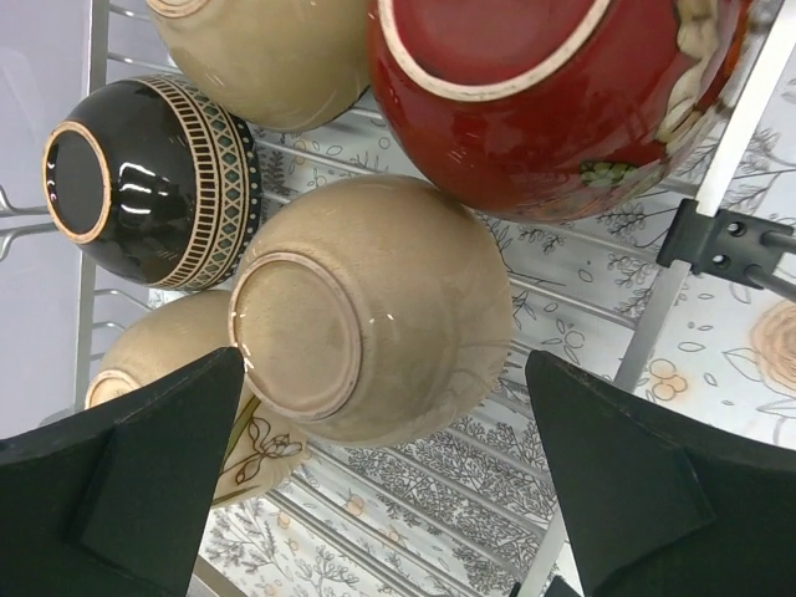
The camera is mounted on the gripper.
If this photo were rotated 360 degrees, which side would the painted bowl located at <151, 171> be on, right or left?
left

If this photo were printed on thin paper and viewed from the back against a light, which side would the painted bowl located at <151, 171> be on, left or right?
right

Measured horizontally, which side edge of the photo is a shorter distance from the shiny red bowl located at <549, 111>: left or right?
right

